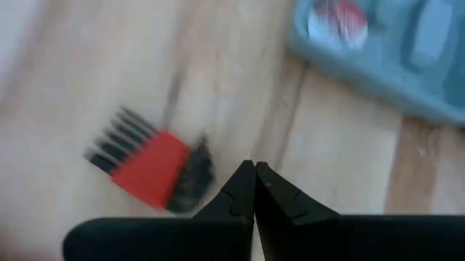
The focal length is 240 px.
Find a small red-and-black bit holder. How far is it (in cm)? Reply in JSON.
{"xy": [158, 170], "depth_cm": 11.2}
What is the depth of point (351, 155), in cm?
13.9
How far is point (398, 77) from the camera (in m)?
0.139
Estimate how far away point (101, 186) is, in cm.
11.3
